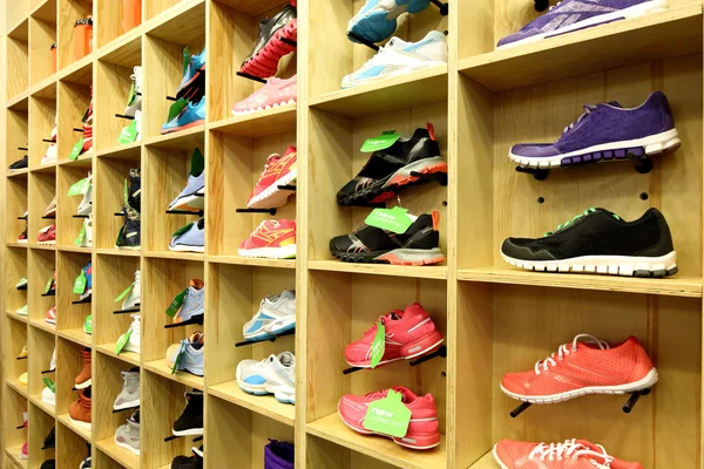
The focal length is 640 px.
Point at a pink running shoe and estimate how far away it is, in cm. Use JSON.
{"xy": [583, 372], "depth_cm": 103.0}
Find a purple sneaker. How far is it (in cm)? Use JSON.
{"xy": [606, 136], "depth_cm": 101.7}
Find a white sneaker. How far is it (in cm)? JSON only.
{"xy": [401, 59], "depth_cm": 124.5}
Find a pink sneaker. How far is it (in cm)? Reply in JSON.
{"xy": [418, 416], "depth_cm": 119.6}
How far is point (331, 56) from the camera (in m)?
1.395
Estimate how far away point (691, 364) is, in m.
1.021
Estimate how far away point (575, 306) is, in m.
1.137
